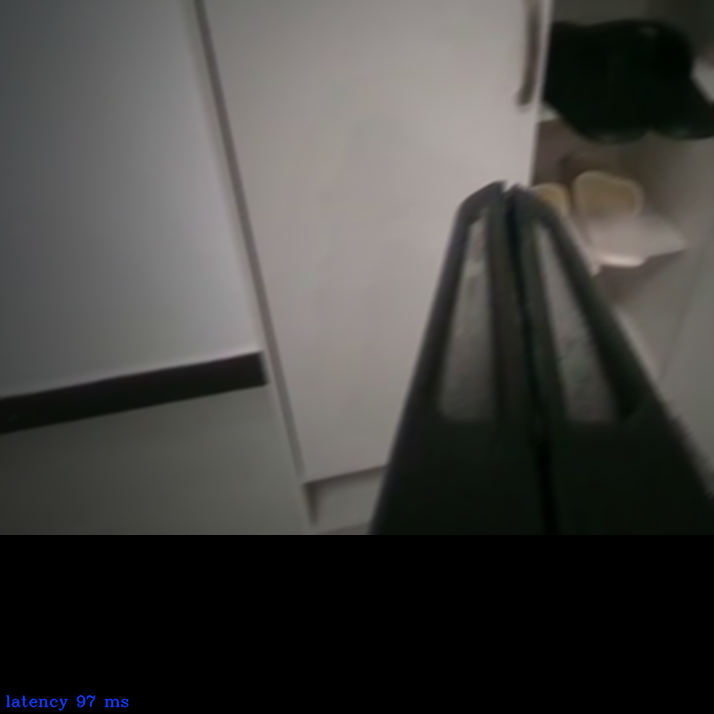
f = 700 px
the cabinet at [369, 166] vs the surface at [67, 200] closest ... the cabinet at [369, 166]
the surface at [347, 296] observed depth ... 64.4 cm
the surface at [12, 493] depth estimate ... 103.2 cm
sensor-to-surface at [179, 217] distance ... 90.0 cm
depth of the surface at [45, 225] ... 88.5 cm
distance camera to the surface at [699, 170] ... 73.5 cm
